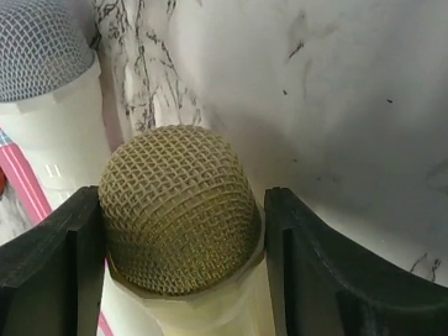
Prompt: Placing cropped thumbnails of the yellow microphone at (183,219) and the white microphone at (35,64) side by side in their original left-to-right order, which would be at the left end, the yellow microphone at (183,219) or the white microphone at (35,64)?
Response: the white microphone

Prompt: If you subtract the horizontal image position of the yellow microphone at (183,219) from that of the white microphone at (35,64), measured from the left edge, is the result positive?
Response: no

